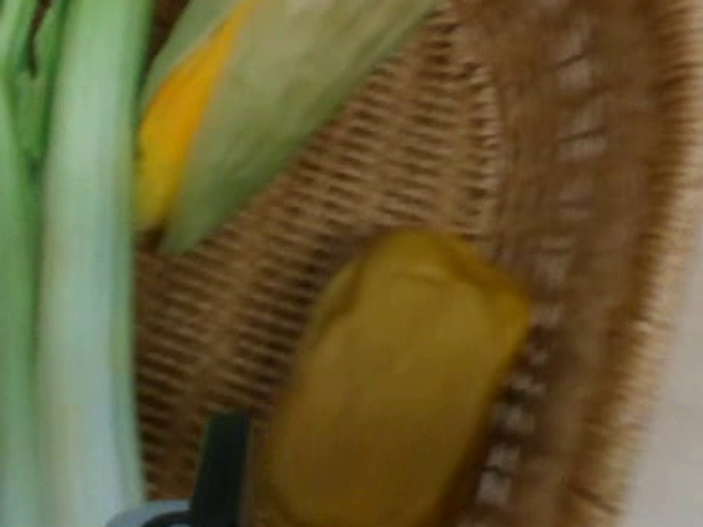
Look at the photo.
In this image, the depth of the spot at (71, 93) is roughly 0.31 m.
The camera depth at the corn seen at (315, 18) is 0.28 m.
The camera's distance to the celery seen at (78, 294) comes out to 0.30 m.
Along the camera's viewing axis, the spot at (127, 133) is 0.31 m out.
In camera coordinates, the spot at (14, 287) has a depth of 0.31 m.
